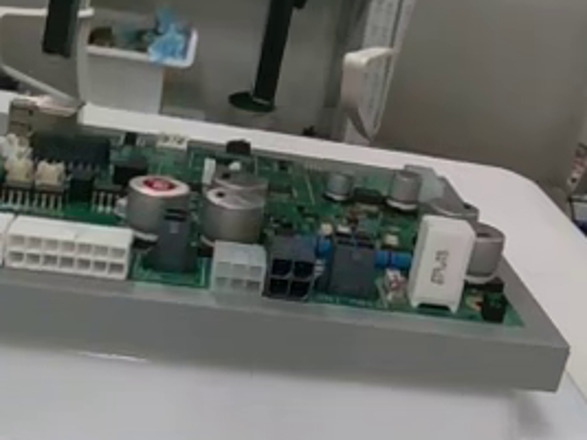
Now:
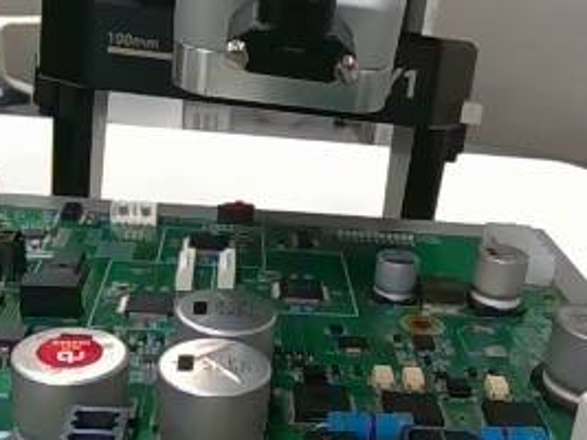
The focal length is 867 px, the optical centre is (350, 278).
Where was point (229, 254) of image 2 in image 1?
[236, 164]
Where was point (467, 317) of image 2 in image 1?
[382, 213]
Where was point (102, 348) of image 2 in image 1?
[175, 185]
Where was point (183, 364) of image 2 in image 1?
[219, 195]
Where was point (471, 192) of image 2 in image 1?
hidden
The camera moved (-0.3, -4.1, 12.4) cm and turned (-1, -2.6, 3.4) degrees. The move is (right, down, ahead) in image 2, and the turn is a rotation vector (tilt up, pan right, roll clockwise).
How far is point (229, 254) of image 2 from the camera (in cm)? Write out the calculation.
In image 1: (236, 164)
Lens distortion: small
Corrected for the turn = (236, 164) rotated by (1, 2.6, -3.4) degrees = (269, 155)
Disparity in y = 155 - 254 = -99 px
Pixels from centre = 155 - 278 = -123 px
Depth = (focal length · move down - pixels from centre · move ahead) / disparity = (867 · (-4.1) - (-123) · 12.4) / (-99) = (-3554.7 - (-1525.2)) / (-99) = -2029.5 / (-99) = 20.5 cm
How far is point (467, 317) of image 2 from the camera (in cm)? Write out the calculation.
In image 1: (382, 213)
Lens distortion: small
Corrected for the turn = (382, 213) rotated by (1, 2.6, -3.4) degrees = (417, 195)
Disparity in y = 195 - 317 = -122 px
Pixels from centre = 195 - 278 = -83 px
Depth = (focal length · move down - pixels from centre · move ahead) / disparity = (867 · (-4.1) - (-83) · 12.4) / (-122) = (-3554.7 - (-1029.2)) / (-122) = -2525.5 / (-122) = 20.7 cm
